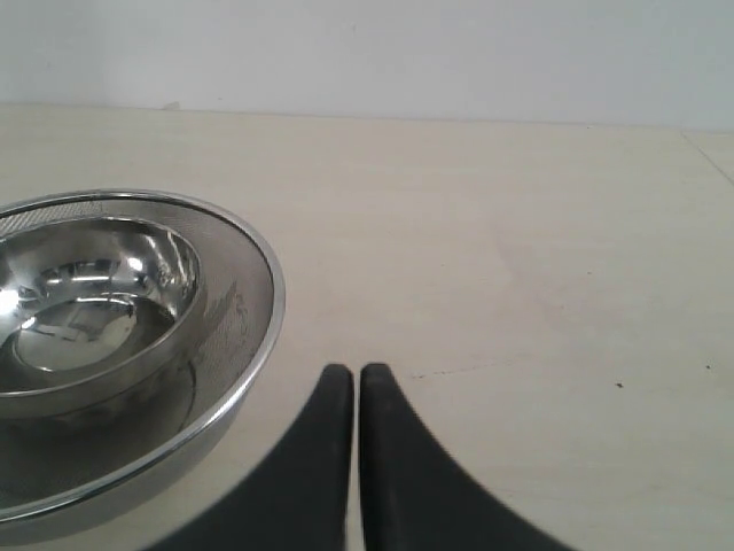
Along the camera's viewing axis, the table at pixel (517, 229) is 46.3 cm out.
The image puts the surface at (125, 165) at a depth of 54.0 cm.
Of the surface at (204, 325) and the surface at (193, 106), the one with the larger depth is the surface at (193, 106).
The surface at (143, 503) lies at roughly 26.1 cm from the camera.
The z-distance from the camera to the surface at (335, 408) is 9.5 cm.
Seen from the camera, the surface at (695, 420) lies at a depth of 30.7 cm.
